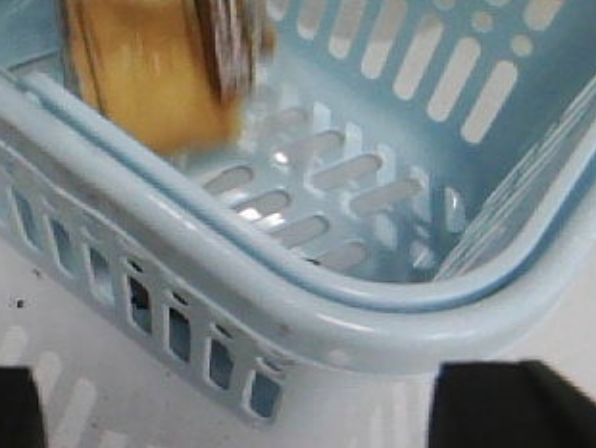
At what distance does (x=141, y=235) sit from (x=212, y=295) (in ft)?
0.076

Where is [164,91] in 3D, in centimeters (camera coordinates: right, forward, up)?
(-5.4, 37.7, 5.4)

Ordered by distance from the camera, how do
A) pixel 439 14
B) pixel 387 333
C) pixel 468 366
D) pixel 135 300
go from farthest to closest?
pixel 439 14, pixel 135 300, pixel 387 333, pixel 468 366

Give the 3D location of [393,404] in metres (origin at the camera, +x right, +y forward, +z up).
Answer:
(0.040, 0.410, -0.076)

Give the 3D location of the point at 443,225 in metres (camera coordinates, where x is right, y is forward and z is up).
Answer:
(0.067, 0.450, -0.001)

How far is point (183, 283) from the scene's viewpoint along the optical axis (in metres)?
0.237

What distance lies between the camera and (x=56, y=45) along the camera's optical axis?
0.470 meters

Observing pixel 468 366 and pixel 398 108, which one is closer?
pixel 468 366

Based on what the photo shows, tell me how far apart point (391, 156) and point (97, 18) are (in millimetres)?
167

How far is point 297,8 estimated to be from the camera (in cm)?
45.6

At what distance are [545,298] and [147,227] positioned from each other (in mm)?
96

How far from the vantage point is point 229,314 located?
23.3cm

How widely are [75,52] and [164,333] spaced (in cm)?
11.8

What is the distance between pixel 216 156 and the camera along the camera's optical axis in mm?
449

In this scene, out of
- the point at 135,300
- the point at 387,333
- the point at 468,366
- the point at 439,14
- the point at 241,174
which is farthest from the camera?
the point at 241,174

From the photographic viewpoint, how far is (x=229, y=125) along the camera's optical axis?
1.307ft

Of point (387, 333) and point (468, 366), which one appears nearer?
point (468, 366)

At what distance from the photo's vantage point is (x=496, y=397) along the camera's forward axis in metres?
0.108

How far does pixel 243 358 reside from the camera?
0.321 m

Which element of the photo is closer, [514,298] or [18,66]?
[514,298]

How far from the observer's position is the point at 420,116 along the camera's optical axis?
45.7 cm

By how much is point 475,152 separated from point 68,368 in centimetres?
20.9

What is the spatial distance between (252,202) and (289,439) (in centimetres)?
10.9
